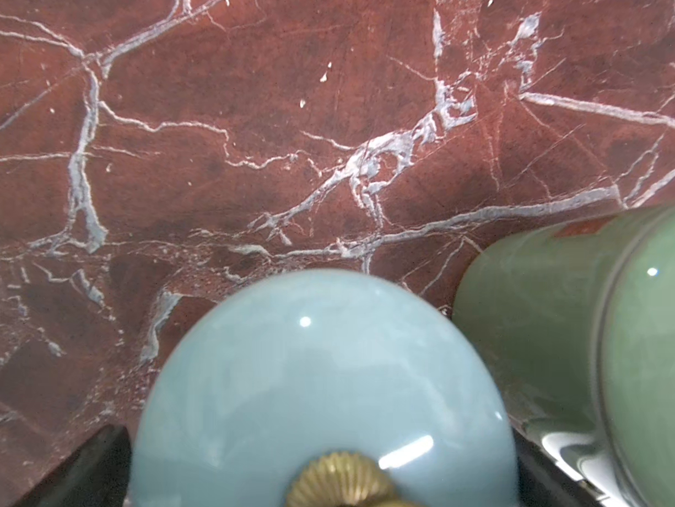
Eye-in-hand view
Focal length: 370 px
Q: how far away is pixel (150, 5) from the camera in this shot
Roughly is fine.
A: 16cm.
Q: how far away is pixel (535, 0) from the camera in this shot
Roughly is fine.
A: 18cm.
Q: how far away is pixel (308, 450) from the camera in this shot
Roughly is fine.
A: 7cm.
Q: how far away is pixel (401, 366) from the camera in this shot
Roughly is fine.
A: 7cm.
